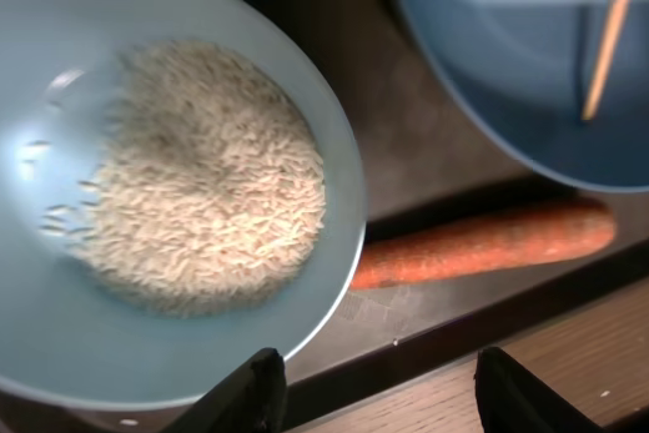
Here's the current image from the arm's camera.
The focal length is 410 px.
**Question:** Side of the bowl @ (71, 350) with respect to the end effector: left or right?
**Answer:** Left, judging by the image.

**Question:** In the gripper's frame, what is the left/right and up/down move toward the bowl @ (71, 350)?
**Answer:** Shift 3.9 inches to the left and 0.9 inches down.

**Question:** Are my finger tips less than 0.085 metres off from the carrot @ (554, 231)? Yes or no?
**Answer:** No

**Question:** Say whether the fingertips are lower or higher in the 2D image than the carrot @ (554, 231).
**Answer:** The fingertips are lower in the 2D image.

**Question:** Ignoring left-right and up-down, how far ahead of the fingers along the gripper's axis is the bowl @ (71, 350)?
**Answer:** Roughly 1.2 inches.

